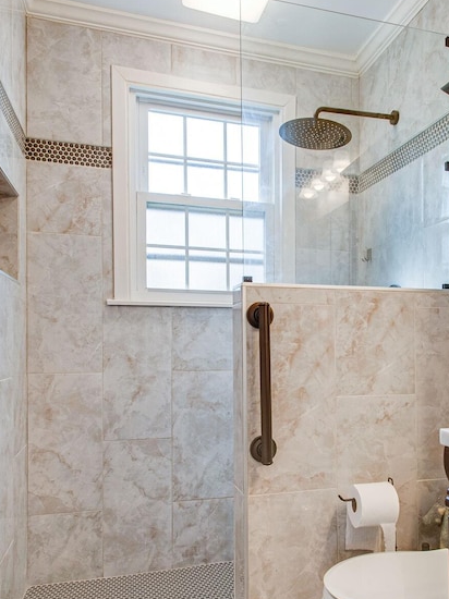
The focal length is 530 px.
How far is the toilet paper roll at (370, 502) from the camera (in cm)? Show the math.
Edge pixels: (347, 510), (399, 510)
Actual size ≈ 17.0 cm
Size in pixels = 399 - 347 = 52 px
Depth = focal length · actual size / size in pixels = 530 · 17.0 / 52 = 173.3 cm
